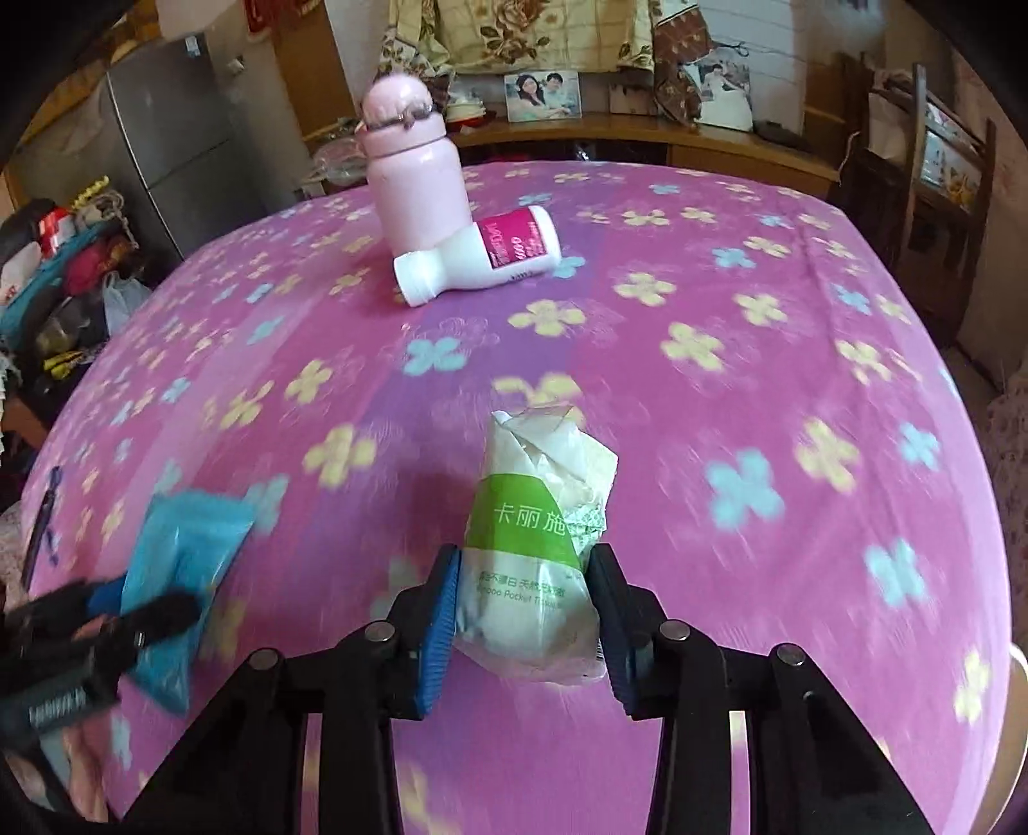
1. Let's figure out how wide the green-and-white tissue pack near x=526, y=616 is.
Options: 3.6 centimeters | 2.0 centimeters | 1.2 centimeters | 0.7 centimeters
3.6 centimeters
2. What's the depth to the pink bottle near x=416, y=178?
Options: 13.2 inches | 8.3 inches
8.3 inches
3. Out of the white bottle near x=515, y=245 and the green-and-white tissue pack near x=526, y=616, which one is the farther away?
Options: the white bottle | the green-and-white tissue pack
the white bottle
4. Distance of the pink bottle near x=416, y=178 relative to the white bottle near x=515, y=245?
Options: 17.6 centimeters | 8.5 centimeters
8.5 centimeters
